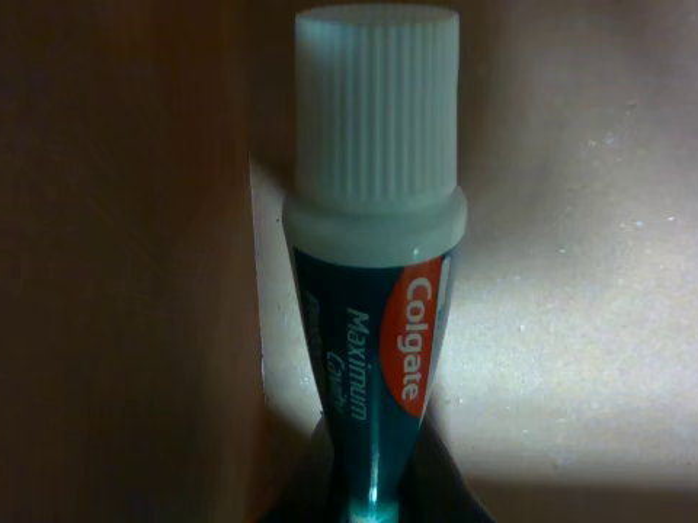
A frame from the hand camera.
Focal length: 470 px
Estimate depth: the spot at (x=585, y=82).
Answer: Somewhere near 91 mm.
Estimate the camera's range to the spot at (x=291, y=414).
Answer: The spot at (x=291, y=414) sits about 129 mm away.
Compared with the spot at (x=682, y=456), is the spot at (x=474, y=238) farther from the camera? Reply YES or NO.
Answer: NO
